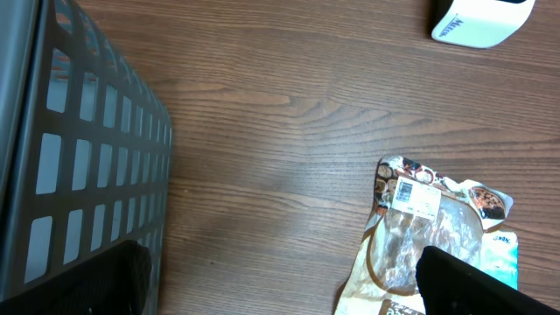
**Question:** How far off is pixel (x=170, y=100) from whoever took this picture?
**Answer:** About 36.0 cm

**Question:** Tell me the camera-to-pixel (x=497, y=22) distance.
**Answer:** About 32.5 cm

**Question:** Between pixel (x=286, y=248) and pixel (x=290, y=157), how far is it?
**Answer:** About 11.3 cm

